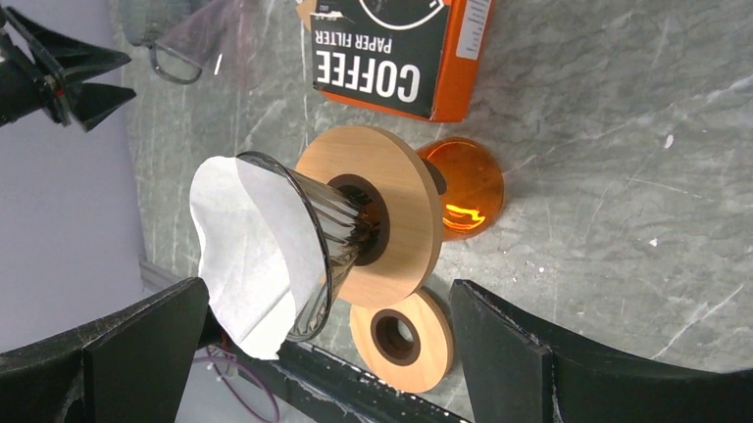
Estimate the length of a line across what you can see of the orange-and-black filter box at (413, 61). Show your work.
Actual size: about 14.2 cm
Endpoints: (313, 61), (477, 61)
Size in pixels = 477 - 313 = 164 px
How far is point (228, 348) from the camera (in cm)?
71.9
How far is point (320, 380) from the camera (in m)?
0.572
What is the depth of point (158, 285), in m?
0.867
